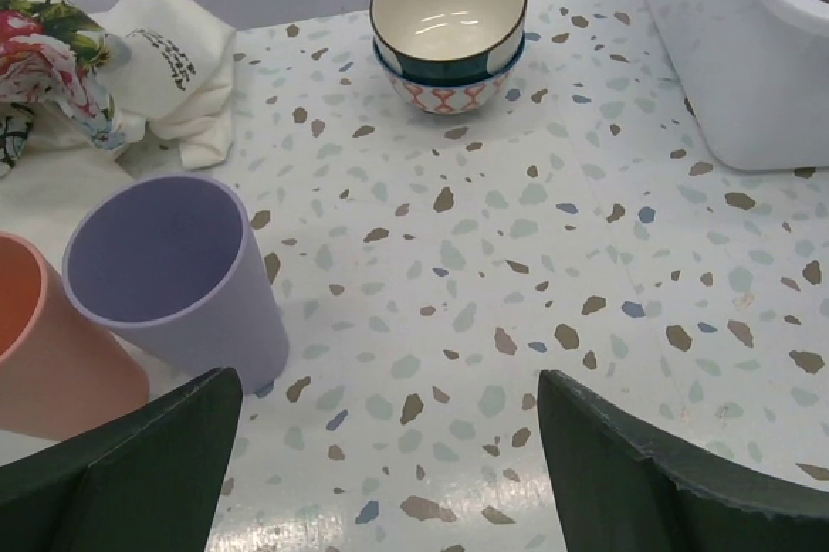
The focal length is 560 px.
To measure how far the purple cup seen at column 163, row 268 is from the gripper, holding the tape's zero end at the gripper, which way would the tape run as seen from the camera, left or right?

left

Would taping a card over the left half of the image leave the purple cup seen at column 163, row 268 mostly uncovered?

no

